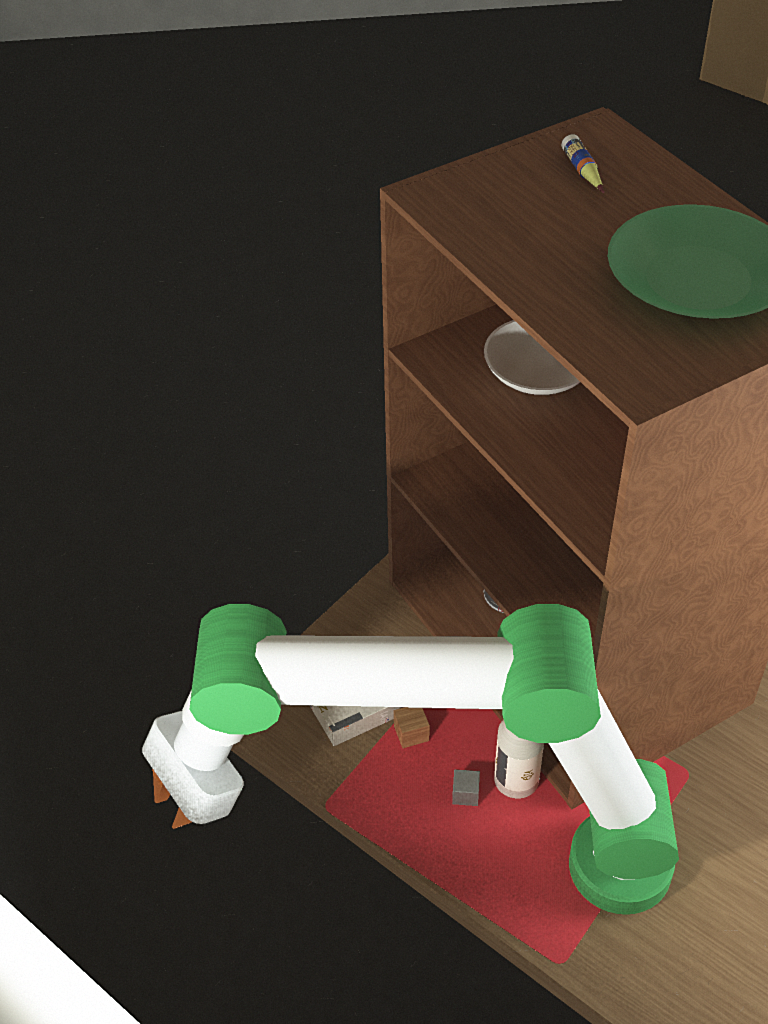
### How far is the bottle located at (517, 764) from where the picture was taken?
about 1.40 m

### How far is the cube located at (466, 787) from where the picture was taken?
about 1.43 m

### How far is the marker located at (582, 160) from where the picture was taken?
about 1.23 m

### How far is the point at (507, 223) from where the picture was taken?
about 1.19 m

### How far is the point at (385, 588) from where the picture was taken?
about 1.65 m

### How far is the point at (461, 870) from where the picture was taken?
about 1.39 m

